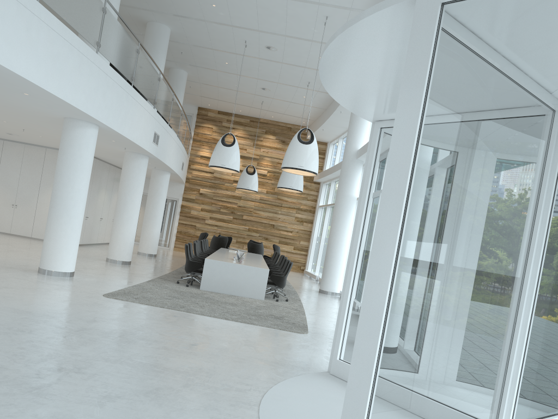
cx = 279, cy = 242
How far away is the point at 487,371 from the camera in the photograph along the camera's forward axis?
2467 millimetres

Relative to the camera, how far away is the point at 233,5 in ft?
37.4

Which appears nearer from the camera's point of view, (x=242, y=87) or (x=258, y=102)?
(x=242, y=87)

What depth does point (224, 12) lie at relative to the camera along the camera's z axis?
11.9 metres

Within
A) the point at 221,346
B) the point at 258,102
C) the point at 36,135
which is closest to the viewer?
the point at 221,346

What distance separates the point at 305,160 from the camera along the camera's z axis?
10933mm

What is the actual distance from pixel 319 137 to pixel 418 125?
19.2m

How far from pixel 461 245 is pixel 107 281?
8673 mm

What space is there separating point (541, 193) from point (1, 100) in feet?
30.6

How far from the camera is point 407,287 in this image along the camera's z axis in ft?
9.05

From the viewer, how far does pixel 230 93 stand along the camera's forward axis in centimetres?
1893

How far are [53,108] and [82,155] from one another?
3.54 ft

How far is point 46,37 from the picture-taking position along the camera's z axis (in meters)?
7.08

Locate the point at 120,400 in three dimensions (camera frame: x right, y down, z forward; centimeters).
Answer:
(-131, 129, 397)

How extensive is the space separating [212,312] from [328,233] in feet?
40.3

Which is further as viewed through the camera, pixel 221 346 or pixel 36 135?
pixel 36 135

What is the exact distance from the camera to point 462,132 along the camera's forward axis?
2640 mm

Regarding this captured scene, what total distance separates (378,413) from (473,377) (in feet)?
1.96

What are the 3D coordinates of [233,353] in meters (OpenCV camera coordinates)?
(-0.57, 1.39, 6.06)

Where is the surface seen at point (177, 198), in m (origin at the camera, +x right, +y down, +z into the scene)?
(-4.68, -2.04, 22.36)

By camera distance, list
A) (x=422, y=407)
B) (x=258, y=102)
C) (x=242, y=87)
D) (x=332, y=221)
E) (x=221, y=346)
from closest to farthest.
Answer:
(x=422, y=407) → (x=221, y=346) → (x=332, y=221) → (x=242, y=87) → (x=258, y=102)

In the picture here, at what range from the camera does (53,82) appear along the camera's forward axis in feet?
24.4

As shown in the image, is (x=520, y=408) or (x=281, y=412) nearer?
(x=520, y=408)
